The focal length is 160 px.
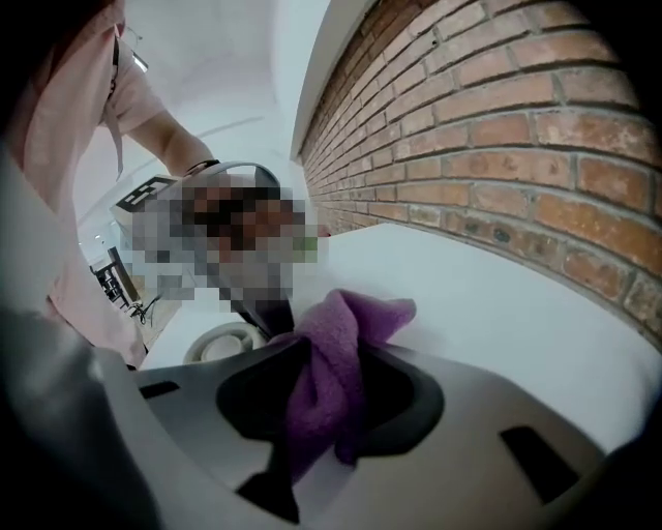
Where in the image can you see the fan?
(222, 341)

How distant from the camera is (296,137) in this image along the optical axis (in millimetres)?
1151

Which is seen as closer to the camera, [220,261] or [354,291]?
[220,261]

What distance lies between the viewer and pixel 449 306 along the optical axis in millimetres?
146

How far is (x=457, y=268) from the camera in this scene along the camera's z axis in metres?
0.201

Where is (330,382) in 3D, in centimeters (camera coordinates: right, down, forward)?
(0.0, 7.0, 7.7)

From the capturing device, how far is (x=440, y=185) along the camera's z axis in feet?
0.928

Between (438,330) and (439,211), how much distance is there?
299mm

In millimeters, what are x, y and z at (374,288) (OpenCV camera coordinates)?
(63, 37, 211)

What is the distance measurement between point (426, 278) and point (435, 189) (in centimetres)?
23.7

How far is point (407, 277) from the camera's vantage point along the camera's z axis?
214mm

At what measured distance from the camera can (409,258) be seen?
0.265 metres

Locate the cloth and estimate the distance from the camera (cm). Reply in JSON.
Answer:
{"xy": [333, 358], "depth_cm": 8.2}

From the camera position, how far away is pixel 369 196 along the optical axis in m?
0.589

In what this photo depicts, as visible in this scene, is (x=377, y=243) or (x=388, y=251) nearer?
(x=388, y=251)

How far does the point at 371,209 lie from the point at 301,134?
3.611ft

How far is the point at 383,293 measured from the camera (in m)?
0.196

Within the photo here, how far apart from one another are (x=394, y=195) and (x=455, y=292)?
37.8 cm

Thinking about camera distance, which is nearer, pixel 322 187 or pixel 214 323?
pixel 214 323
